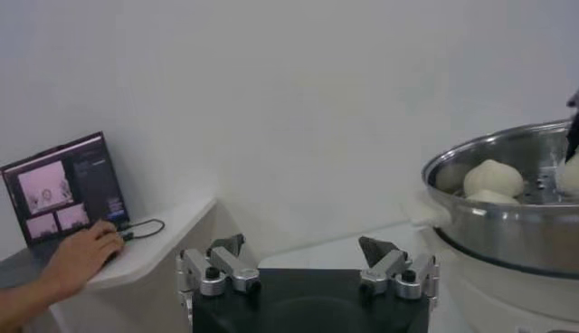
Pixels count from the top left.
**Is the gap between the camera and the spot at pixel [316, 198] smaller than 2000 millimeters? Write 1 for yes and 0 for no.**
1

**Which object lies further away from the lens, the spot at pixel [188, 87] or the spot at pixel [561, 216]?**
spot at pixel [188, 87]

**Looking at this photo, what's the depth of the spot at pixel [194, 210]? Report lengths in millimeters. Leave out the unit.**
719

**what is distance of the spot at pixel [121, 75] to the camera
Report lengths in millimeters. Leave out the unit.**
754

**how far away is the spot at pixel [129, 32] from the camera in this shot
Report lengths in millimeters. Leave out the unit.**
725

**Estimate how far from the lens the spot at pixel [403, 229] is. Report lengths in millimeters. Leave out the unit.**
717

